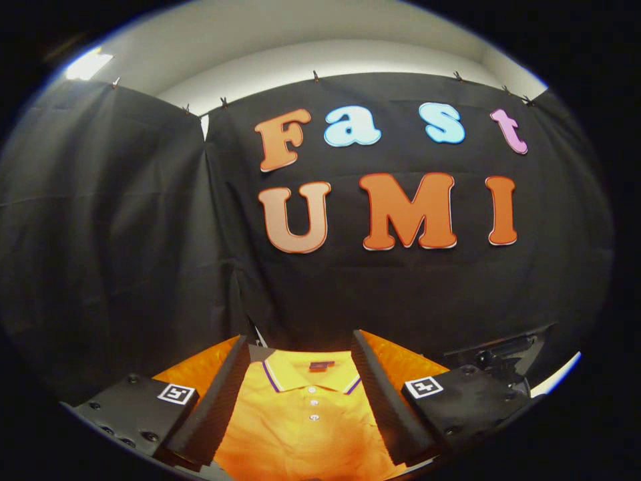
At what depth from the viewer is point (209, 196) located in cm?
86.3

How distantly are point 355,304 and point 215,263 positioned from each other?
25.29 inches

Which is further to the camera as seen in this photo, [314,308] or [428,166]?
[314,308]

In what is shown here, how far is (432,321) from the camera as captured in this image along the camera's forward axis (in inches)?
30.99

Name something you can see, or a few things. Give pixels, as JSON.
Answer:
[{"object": "small dark red label", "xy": [321, 366]}, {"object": "bright lamp", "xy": [88, 65]}, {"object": "white ceiling", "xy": [302, 21]}, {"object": "purple-and-white trimmed collar", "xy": [276, 374]}]

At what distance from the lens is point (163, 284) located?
0.62 meters

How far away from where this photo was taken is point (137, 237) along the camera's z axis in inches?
20.90

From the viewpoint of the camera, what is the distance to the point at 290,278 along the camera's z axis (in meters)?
0.94

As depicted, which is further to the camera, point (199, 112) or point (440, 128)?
point (199, 112)

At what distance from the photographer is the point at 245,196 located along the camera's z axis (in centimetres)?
92.2

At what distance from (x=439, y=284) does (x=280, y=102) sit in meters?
1.19

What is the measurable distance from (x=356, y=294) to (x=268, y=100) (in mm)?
1147

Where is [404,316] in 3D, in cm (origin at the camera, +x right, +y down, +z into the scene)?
(36.7, 37.0, 81.9)

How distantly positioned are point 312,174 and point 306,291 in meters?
0.57

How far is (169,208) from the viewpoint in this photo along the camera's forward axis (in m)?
0.66

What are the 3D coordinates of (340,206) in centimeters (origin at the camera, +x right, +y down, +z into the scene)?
(8.1, -15.3, 82.9)

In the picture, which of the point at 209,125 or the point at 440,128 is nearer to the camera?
the point at 440,128

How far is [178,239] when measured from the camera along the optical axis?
0.70 meters
